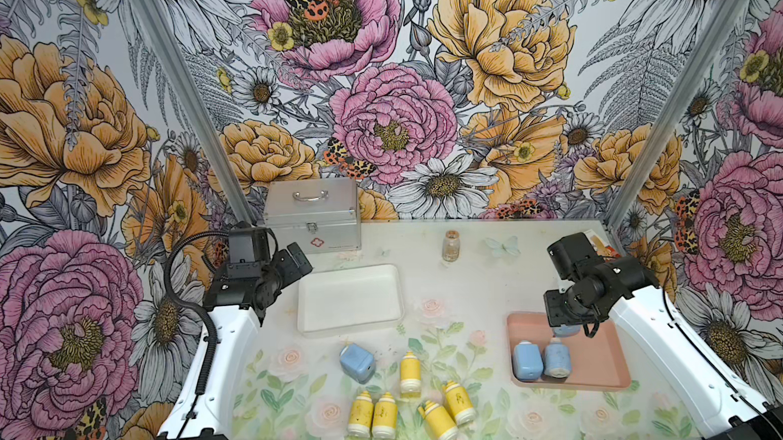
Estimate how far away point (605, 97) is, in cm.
96.3
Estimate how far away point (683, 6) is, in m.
0.809
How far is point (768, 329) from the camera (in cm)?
72.6
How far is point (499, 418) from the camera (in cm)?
85.0
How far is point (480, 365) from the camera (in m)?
0.928
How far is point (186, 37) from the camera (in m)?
0.847
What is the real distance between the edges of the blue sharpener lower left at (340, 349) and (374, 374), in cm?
9.7
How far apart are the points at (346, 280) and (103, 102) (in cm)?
63.9
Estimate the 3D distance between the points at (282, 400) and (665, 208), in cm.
108.8
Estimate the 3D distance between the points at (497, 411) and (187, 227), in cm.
86.5
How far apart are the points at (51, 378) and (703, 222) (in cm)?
129.7
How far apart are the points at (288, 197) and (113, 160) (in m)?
0.420
